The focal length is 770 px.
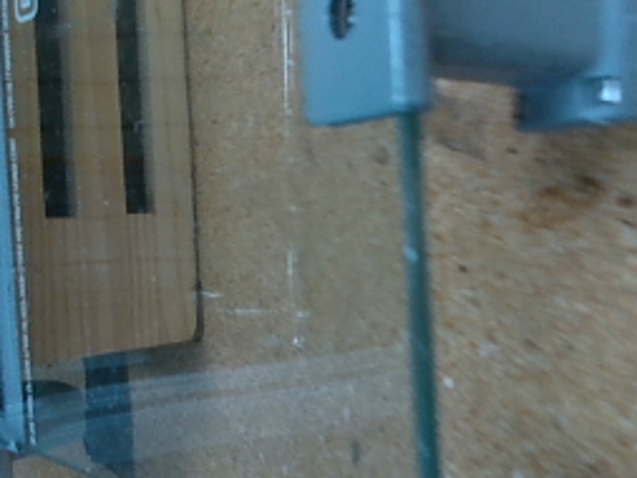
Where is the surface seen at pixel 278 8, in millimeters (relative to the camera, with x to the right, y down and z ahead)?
(-11, -65, 217)

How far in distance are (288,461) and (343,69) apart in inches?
6.15

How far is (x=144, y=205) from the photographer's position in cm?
25.2

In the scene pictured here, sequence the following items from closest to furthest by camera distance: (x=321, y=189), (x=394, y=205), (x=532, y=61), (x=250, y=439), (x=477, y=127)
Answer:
(x=532, y=61) → (x=477, y=127) → (x=394, y=205) → (x=321, y=189) → (x=250, y=439)

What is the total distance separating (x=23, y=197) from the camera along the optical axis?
212 millimetres

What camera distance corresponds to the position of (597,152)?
0.453 feet

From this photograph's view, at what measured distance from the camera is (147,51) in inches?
9.92

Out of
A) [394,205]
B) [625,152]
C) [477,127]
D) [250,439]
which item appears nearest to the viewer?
[625,152]

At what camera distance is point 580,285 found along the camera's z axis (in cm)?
14.3

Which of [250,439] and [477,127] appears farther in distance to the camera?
[250,439]

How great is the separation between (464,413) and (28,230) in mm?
126

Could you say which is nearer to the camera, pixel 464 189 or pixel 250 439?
pixel 464 189

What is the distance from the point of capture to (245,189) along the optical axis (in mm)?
237

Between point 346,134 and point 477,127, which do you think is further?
point 346,134

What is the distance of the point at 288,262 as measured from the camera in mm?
220

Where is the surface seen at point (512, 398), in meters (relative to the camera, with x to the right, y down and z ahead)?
(0.040, 0.033, 0.158)

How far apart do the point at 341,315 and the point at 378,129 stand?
5.0 cm

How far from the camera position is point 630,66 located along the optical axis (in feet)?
0.360

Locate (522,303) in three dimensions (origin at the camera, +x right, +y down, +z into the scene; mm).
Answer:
(41, 13, 154)

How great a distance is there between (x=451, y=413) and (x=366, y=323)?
3.3 cm

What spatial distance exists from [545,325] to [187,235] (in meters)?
0.142

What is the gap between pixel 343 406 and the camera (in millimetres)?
203

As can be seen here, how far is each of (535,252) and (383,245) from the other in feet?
0.145
